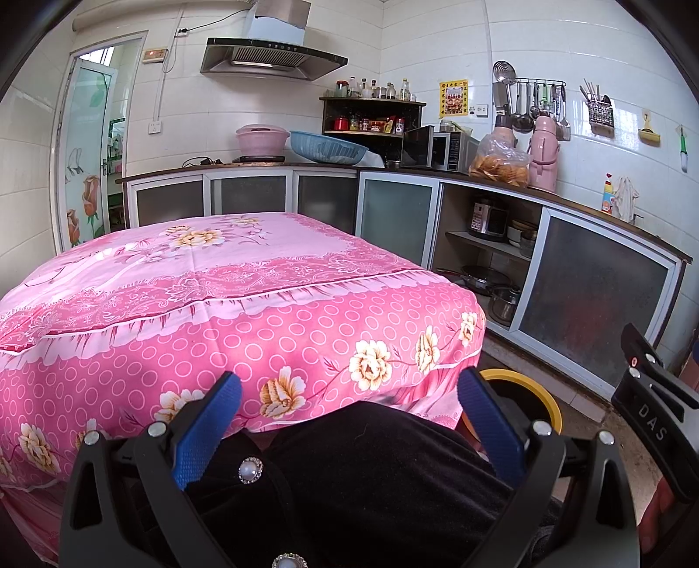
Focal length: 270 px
Give me the depth of the table at (188, 279).

30.9 centimetres

Give me the depth of the spot at pixel (439, 325).

31.5 centimetres

Give me the depth of the spot at pixel (197, 185).

110.1 centimetres

Give me the depth of the spot at pixel (537, 261).

84.9 centimetres

